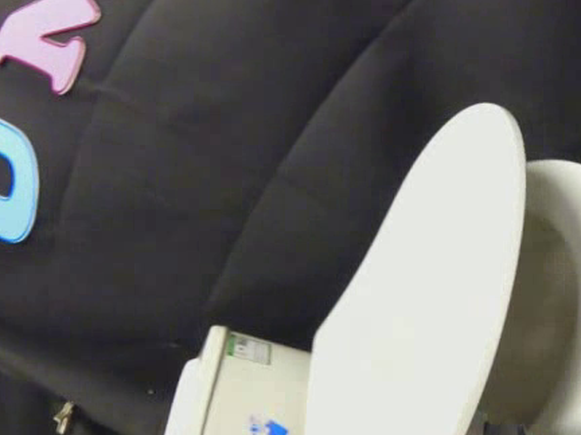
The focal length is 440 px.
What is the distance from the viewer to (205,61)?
27.65 inches

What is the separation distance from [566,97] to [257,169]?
0.546 m

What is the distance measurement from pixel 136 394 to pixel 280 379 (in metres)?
0.944

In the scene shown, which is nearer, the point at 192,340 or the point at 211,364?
the point at 211,364

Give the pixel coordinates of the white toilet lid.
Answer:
[412,317]

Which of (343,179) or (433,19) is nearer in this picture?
(433,19)

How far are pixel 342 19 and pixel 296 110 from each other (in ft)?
0.605

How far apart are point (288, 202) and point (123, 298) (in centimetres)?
54.2

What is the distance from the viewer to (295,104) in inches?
28.25

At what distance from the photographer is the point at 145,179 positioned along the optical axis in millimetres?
849

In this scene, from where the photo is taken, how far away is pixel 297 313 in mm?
975

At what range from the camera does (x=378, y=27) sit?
621 mm

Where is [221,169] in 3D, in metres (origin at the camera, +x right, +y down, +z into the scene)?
(-0.132, -0.100, 0.809)

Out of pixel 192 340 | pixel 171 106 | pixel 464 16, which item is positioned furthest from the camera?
pixel 192 340

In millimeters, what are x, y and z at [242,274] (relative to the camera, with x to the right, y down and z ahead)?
(-105, 132, 937)

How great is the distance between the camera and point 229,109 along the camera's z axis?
0.744m

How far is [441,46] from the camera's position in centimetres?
61.1

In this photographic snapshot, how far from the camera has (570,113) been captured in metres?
0.609
